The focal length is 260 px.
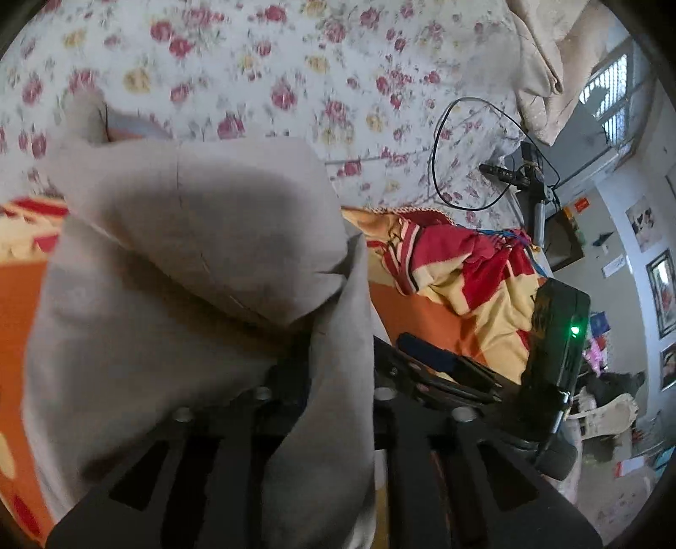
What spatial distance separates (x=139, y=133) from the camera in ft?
0.476

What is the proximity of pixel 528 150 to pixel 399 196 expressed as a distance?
1.125ft

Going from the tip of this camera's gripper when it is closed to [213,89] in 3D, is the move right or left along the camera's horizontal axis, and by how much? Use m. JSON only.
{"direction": "left", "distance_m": 0.096}

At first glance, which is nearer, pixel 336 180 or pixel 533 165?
pixel 336 180

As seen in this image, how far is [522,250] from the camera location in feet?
1.194

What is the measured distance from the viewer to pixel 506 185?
465 millimetres

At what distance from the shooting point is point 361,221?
1.084 ft

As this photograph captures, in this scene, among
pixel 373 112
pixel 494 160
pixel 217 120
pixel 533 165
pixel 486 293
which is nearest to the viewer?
pixel 217 120

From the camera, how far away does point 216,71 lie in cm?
16.0

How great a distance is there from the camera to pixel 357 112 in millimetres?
253

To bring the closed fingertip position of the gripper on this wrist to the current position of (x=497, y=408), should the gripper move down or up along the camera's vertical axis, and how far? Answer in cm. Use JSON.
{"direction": "down", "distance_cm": 3.8}

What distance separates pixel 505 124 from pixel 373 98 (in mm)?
382

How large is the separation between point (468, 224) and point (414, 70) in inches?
10.32

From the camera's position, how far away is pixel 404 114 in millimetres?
285

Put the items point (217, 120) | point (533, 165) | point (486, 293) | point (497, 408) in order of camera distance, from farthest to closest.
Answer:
point (533, 165) → point (486, 293) → point (217, 120) → point (497, 408)

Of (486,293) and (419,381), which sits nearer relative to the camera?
(419,381)

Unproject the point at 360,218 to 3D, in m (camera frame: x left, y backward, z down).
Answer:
(-0.046, -0.331, -0.075)

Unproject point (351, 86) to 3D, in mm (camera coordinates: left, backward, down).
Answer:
(-29, -235, -213)

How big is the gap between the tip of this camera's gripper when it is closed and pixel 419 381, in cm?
5.6

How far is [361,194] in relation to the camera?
332 mm

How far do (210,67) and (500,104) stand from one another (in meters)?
0.528

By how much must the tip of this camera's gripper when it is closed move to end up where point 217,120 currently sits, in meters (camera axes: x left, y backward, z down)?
(0.095, -0.056, -0.173)

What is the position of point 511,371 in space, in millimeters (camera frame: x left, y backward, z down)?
(-277, -295, 141)

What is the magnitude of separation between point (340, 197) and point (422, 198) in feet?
0.532

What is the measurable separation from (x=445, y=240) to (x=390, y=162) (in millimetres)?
133

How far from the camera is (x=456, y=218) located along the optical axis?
0.388 meters
